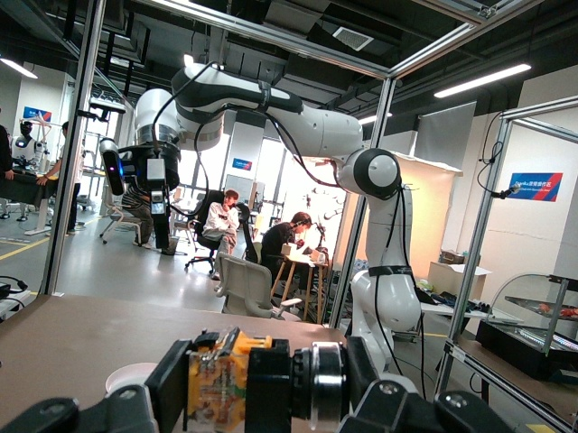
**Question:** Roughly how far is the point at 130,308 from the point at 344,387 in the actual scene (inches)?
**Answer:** 55.0 in.

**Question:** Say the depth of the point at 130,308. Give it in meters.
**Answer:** 1.336 m.

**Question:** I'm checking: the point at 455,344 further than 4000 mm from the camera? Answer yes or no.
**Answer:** No.

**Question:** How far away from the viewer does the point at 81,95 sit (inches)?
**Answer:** 47.3 in.

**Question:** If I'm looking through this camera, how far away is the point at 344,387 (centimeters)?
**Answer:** 12.7 cm.

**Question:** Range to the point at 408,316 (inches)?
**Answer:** 31.5 in.

